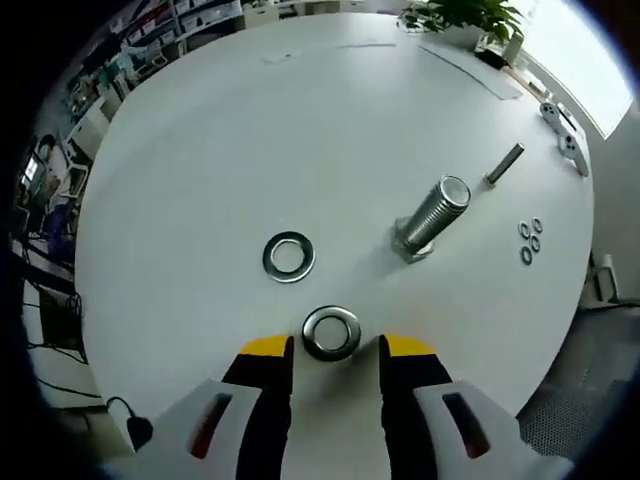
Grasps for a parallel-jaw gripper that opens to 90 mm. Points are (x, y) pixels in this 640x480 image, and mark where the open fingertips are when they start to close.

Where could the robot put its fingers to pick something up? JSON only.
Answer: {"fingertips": [[422, 184], [433, 258]]}

